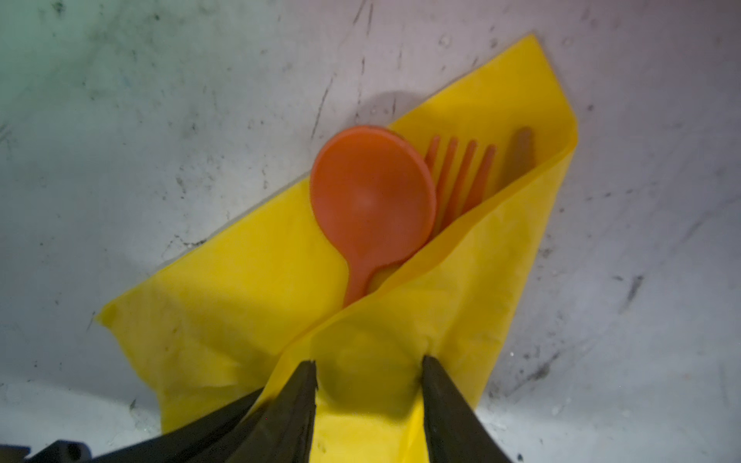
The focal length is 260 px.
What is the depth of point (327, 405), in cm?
9.5
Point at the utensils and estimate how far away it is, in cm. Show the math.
Position in the image: (401, 192)
Edges: (319, 226), (435, 187)
Span in the image = √((435 − 319)² + (226 − 187)²) = 122 px
Real span ≈ 3.9 cm
Distance = focal length × real span ÷ span in the image = 260 × 3.9 ÷ 122 = 8.3 cm
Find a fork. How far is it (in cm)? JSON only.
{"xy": [461, 176], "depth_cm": 8.3}
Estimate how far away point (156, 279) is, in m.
0.118
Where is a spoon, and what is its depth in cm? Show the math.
Position in the image: (370, 201)
Edges: (319, 226), (435, 188)
Span in the image = √((435 − 319)² + (226 − 188)²) = 122 px
Real span ≈ 3.9 cm
Distance = focal length × real span ÷ span in the image = 260 × 3.9 ÷ 122 = 8.3 cm
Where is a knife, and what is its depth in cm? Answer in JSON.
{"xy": [521, 147], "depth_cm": 7.8}
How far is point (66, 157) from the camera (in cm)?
11.8
